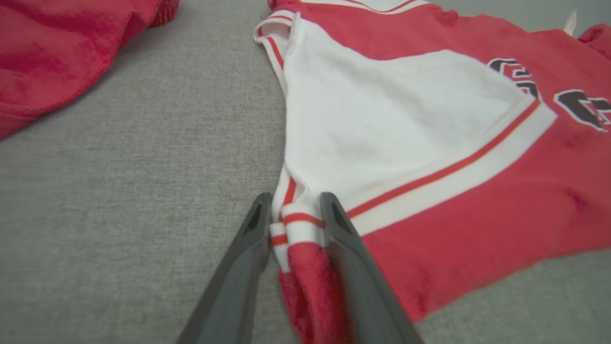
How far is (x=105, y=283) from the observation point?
0.075m

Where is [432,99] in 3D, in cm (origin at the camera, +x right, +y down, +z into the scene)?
(7.0, -3.9, 13.2)

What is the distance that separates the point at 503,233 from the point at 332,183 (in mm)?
79

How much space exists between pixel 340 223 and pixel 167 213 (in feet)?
0.216

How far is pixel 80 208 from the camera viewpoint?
0.085 meters

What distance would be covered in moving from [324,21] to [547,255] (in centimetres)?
20.5

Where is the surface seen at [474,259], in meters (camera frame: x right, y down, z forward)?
(0.070, 0.036, 0.096)

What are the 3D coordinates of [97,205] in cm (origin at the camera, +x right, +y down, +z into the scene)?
(-7.9, 1.3, 8.7)

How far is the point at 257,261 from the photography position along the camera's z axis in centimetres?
7.4

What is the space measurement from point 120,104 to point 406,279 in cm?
15.0

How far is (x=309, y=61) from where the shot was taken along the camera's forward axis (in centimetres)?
14.2

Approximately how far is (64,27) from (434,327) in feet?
0.706

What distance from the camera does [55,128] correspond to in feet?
0.334

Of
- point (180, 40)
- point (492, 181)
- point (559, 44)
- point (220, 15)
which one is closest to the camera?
point (492, 181)

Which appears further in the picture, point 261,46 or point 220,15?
point 220,15

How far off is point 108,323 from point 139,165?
5.8cm

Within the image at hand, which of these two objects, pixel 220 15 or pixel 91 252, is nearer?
pixel 91 252

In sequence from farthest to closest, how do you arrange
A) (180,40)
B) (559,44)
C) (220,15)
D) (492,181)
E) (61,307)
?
(559,44) > (220,15) > (180,40) > (492,181) > (61,307)

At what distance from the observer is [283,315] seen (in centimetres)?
8.1

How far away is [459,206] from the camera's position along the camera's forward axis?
4.20 inches

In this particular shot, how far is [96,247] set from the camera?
0.080 metres

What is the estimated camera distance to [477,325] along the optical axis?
0.087 meters

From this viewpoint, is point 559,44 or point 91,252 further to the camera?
point 559,44
